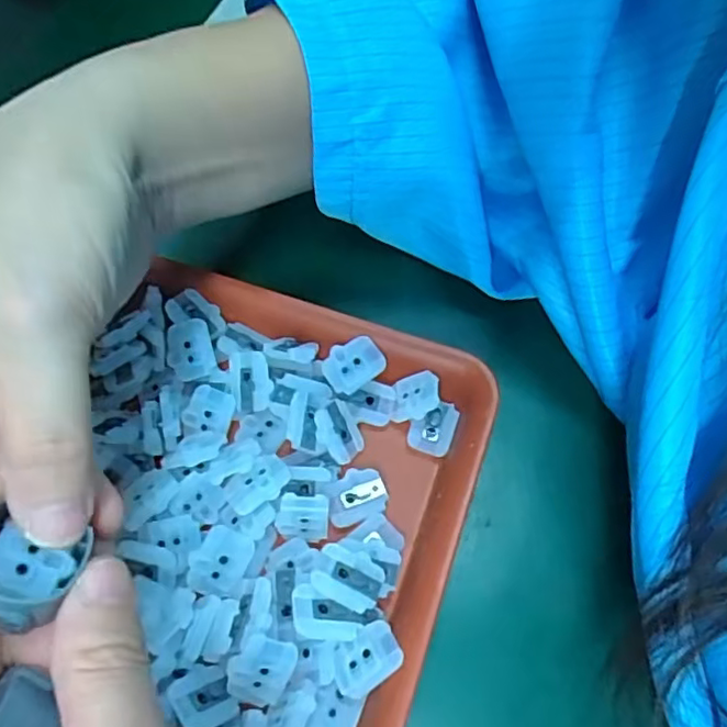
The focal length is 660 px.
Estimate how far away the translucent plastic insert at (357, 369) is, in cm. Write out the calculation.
Edge pixels: (327, 381), (377, 346)
Real span ≈ 2.3 cm
Apparent span = √((377 - 327)² + (381 - 346)²) = 61 px
Distance = focal length · real span / apparent span = 660 · 2.3 / 61 = 24.9 cm
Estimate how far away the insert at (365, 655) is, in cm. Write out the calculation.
Edge pixels: (336, 683), (395, 638)
Real span ≈ 2.2 cm
Apparent span = √((395 - 336)² + (683 - 638)²) = 74 px
Distance = focal length · real span / apparent span = 660 · 2.2 / 74 = 19.6 cm
